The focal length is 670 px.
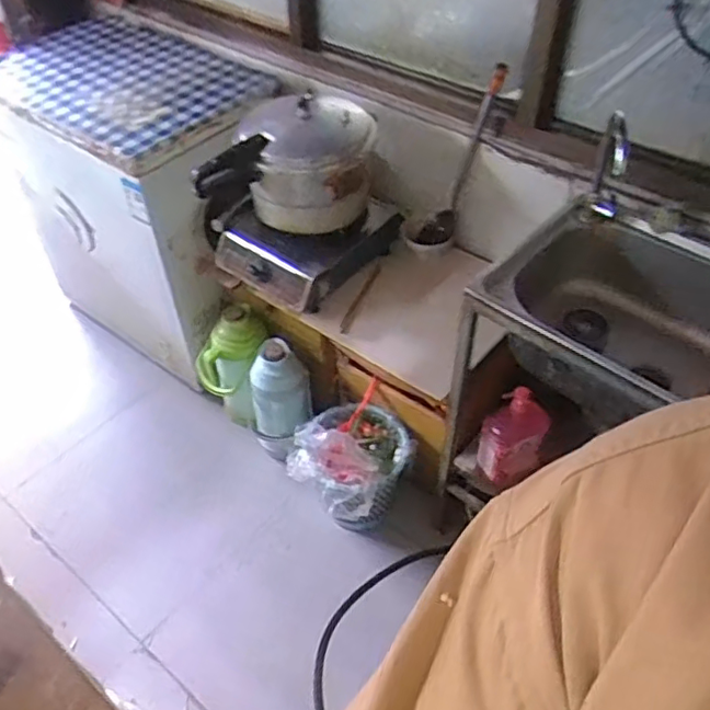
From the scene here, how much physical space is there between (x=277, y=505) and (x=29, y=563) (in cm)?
64.1

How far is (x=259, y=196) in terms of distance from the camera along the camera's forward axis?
4.891ft

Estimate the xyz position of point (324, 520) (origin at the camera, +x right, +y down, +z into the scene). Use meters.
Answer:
(-0.086, 0.472, 1.902)

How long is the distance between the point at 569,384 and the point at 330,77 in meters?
1.034

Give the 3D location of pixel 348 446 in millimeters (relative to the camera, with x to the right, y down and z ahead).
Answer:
(-14, 214, 1563)

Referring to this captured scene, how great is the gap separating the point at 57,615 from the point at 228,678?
423 millimetres

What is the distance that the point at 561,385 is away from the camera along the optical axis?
1.214 meters

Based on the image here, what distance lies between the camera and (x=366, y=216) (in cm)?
165.8

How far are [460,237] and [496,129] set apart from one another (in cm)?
26.7

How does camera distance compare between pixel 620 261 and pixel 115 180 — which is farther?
pixel 115 180

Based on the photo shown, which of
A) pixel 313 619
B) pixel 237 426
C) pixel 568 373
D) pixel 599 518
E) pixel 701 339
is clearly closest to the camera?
pixel 599 518

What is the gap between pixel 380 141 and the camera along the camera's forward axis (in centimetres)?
161.1

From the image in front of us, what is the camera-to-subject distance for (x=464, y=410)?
5.025 ft

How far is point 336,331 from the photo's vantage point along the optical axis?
1.574 metres

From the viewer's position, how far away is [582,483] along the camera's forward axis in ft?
0.788

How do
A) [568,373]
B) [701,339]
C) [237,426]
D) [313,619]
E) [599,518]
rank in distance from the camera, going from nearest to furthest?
[599,518]
[568,373]
[701,339]
[313,619]
[237,426]

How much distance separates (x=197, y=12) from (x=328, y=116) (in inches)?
30.75

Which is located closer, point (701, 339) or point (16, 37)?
point (701, 339)

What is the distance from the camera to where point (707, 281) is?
1.302 meters

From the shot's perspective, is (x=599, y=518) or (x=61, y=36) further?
(x=61, y=36)

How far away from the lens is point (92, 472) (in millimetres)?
1937

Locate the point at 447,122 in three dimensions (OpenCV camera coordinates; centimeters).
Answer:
(22.2, -55.8, 160.1)

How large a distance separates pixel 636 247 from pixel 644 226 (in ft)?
0.160
